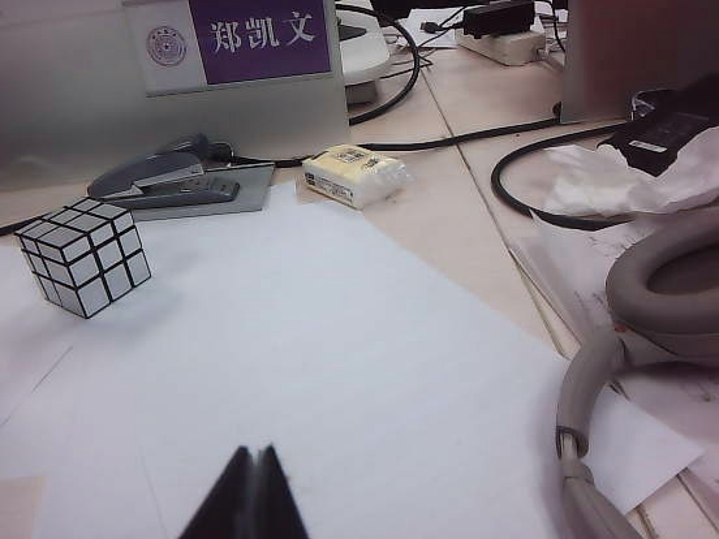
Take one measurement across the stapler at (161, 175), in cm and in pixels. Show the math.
True span ~ 5.3 cm
Edges: (159, 148), (165, 206)
Apparent span = sqrt((165 - 159)**2 + (206 - 148)**2) = 58 px
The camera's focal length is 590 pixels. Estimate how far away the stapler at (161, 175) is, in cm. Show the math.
Distance = focal length * true span / apparent span = 590 * 5.3 / 58 = 53.9 cm
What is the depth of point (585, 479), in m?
0.236
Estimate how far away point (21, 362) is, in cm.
37.8
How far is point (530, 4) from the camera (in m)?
0.773
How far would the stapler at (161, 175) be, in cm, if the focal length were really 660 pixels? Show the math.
Distance = focal length * true span / apparent span = 660 * 5.3 / 58 = 60.3 cm
